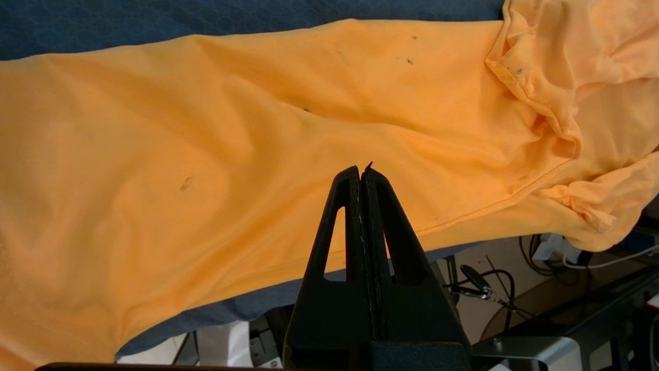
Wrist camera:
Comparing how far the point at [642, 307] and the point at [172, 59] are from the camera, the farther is the point at [642, 307].
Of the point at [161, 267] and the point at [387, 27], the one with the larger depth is the point at [387, 27].
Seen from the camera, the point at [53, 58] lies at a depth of six inches.
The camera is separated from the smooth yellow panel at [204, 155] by six inches.
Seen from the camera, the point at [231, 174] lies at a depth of seven inches.
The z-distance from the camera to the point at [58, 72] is six inches.
